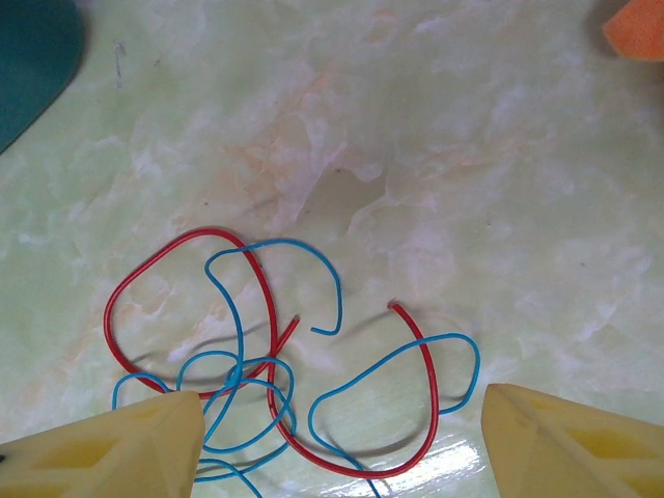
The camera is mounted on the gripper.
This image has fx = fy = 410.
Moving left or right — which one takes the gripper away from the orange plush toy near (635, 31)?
left
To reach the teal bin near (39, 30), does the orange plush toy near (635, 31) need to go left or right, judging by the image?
left
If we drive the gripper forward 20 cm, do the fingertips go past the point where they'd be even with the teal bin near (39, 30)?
yes
